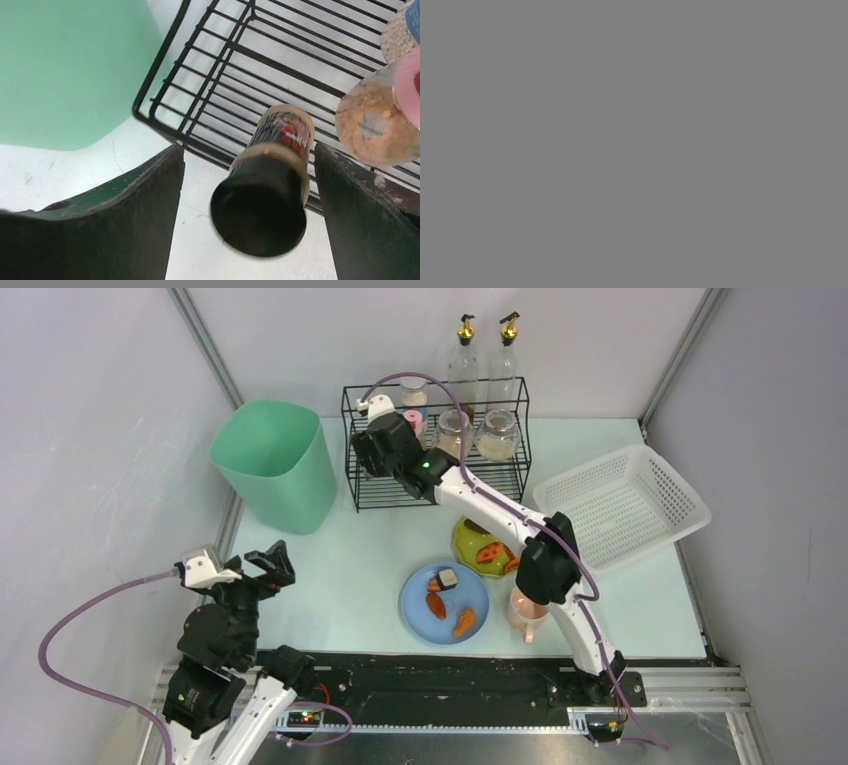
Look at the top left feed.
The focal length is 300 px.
### width check, the black cap @ <268, 184> vs 2.3 centimeters: is it wider
Options: Yes | No
Yes

